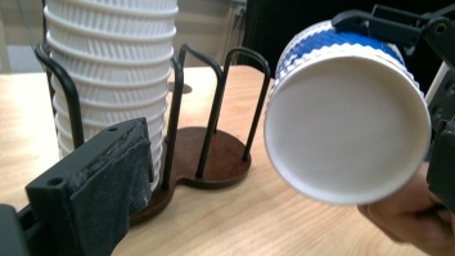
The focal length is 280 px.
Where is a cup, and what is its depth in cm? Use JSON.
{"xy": [348, 128], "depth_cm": 11.1}
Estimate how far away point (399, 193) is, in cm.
13.1
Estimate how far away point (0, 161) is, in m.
0.25
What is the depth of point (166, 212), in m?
0.25
